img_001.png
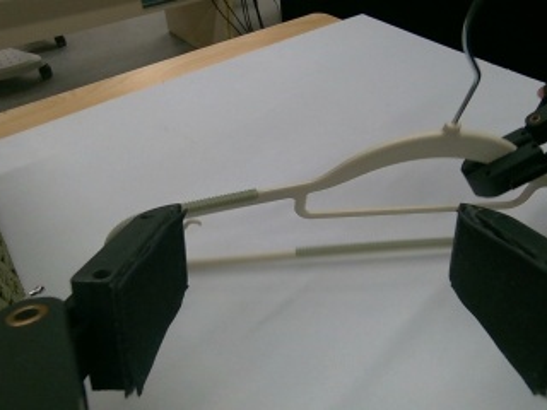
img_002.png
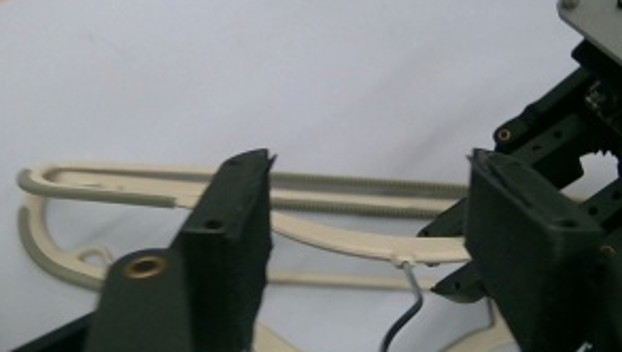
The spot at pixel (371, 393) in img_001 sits 0.222 m from the camera.
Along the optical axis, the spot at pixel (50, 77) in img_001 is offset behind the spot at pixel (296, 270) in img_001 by 1.409 m.
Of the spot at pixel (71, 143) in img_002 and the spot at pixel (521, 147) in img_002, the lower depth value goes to the spot at pixel (521, 147) in img_002.
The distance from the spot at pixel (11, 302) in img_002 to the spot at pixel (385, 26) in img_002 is 0.346 m.
